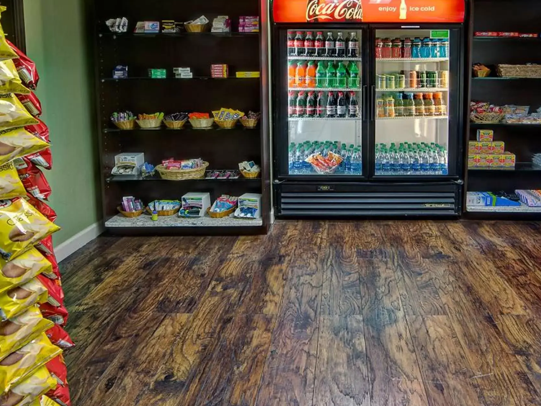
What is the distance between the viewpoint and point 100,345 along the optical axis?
11.3ft

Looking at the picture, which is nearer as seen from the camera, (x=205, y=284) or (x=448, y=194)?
(x=205, y=284)

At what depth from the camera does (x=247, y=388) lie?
2.91 metres

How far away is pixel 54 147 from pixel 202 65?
5.20 ft

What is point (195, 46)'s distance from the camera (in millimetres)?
5910

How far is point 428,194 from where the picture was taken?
600 centimetres

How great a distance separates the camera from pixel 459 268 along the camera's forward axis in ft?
14.9

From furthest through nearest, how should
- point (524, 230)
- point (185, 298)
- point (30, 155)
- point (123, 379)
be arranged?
point (524, 230)
point (185, 298)
point (123, 379)
point (30, 155)

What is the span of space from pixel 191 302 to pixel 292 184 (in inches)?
91.6

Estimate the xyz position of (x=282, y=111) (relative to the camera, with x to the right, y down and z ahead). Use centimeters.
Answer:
(11, -83, 599)

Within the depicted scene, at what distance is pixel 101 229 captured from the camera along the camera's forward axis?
588cm

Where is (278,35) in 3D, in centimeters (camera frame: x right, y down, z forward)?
(8, -150, 592)

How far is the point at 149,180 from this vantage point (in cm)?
594

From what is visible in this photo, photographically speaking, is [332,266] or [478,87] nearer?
[332,266]

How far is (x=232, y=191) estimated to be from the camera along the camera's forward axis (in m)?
6.17

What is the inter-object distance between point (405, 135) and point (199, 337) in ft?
11.7

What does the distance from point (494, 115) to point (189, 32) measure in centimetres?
283

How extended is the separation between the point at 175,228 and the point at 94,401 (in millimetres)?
2956

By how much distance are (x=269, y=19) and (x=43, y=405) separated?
177 inches

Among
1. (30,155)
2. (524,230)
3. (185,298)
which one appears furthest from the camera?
(524,230)

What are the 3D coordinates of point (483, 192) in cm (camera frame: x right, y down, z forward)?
(212, -11, 634)

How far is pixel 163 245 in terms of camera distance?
5.46 m
